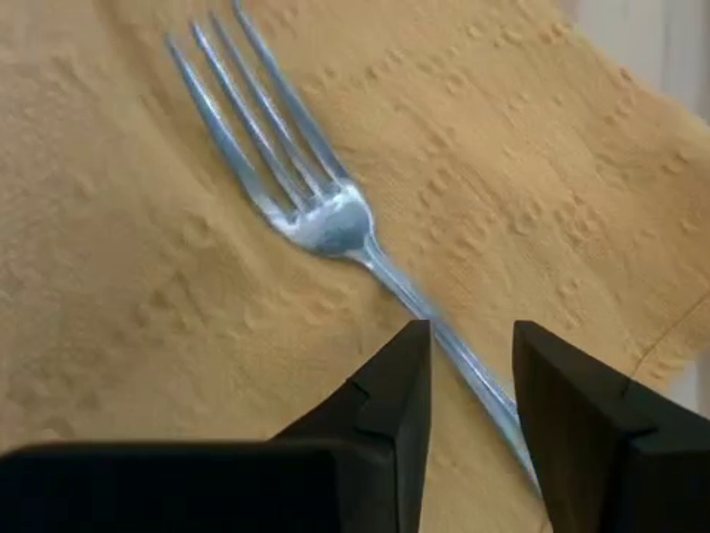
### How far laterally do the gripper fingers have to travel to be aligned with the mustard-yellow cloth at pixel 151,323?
7.4 centimeters to the left

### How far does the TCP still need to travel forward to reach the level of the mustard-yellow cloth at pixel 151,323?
0.5 centimeters

